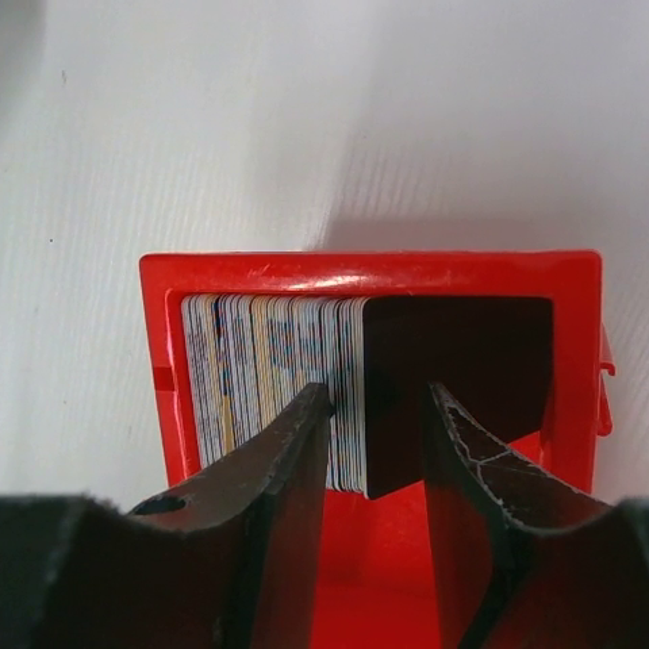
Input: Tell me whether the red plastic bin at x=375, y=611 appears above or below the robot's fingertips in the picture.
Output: Below.
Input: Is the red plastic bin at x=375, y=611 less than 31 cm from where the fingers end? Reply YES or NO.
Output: YES.
